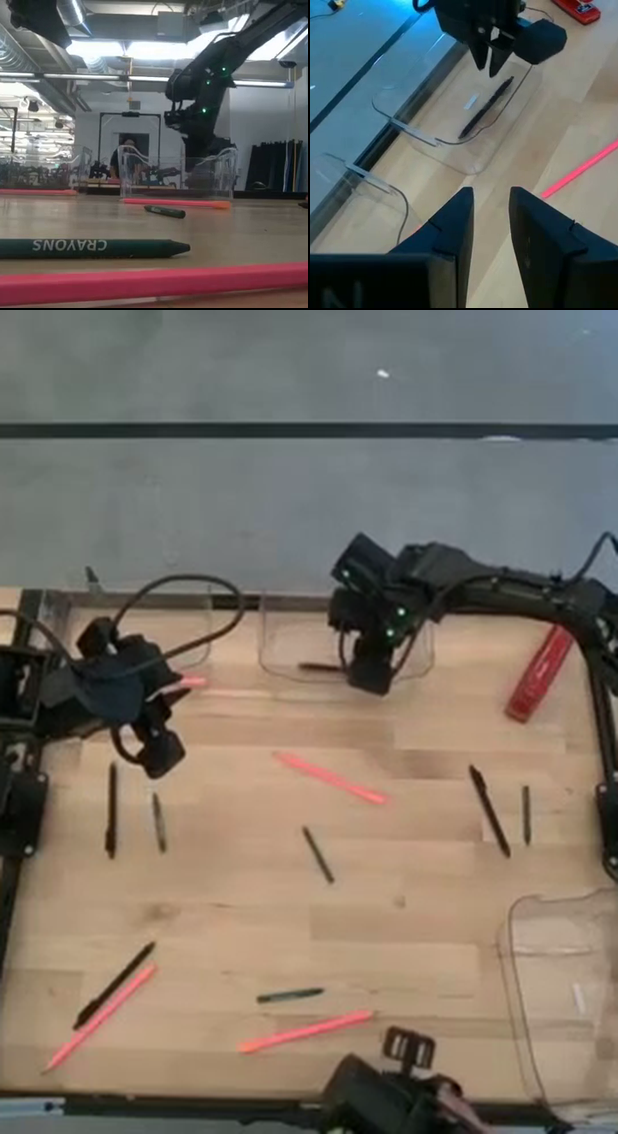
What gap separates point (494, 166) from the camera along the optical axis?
41.4cm

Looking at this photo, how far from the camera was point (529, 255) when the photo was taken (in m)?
0.08

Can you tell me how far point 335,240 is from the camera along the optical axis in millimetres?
405

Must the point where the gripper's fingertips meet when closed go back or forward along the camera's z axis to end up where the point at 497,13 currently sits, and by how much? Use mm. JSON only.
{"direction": "forward", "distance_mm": 213}

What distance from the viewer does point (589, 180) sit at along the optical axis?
14.75 inches

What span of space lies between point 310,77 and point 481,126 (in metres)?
2.15

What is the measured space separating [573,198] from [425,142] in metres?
0.24

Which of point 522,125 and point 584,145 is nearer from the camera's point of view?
point 584,145

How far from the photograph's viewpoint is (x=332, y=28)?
243.8 centimetres

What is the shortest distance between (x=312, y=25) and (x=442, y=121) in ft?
8.85

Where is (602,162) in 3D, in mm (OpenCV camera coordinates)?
(193, 11, 384)

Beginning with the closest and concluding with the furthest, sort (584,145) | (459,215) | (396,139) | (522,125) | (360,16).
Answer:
(459,215), (584,145), (522,125), (396,139), (360,16)

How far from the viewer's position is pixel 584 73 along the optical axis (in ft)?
1.53

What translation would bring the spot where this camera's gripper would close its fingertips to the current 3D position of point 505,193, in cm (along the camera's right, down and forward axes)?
(4.8, 3.6, 28.1)

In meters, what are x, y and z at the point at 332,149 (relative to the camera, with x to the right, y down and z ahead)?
(-0.816, -0.024, 1.718)

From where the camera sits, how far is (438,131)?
1.533ft

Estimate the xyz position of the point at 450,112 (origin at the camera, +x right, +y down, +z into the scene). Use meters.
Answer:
(-0.023, -0.072, 0.482)

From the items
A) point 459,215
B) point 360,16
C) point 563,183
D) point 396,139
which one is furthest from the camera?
point 360,16

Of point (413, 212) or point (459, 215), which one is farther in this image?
point (413, 212)

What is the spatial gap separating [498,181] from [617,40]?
1.116 ft

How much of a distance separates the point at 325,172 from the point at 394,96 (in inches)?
7.08

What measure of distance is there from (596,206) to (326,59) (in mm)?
2398

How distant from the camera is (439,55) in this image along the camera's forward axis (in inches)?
21.15

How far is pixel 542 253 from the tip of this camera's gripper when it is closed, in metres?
0.04

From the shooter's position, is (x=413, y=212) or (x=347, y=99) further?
(x=347, y=99)

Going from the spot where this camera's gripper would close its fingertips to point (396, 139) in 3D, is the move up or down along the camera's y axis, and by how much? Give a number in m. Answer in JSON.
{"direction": "up", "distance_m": 0.044}

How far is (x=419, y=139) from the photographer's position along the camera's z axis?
466 mm
